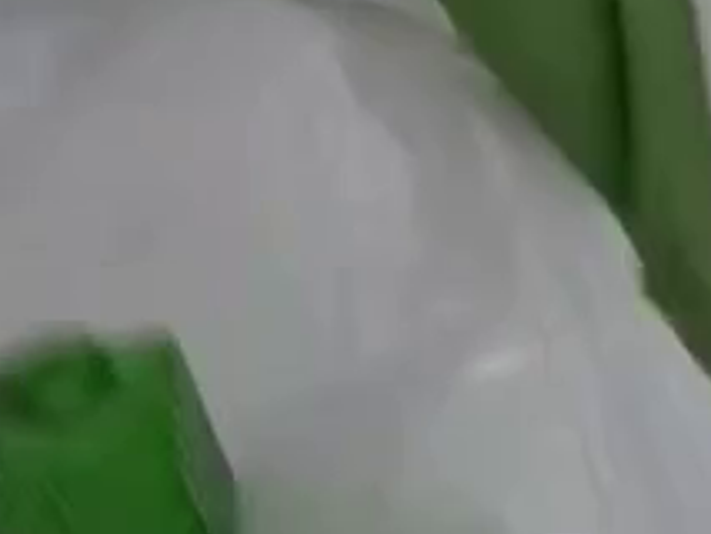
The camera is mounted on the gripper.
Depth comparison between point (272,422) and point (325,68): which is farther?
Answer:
point (325,68)
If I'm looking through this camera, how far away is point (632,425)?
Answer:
~14.1 inches
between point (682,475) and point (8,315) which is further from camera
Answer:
point (8,315)
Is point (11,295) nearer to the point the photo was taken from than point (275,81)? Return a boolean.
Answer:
true
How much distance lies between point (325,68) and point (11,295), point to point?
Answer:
~6.8 inches
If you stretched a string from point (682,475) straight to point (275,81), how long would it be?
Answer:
~11.1 inches
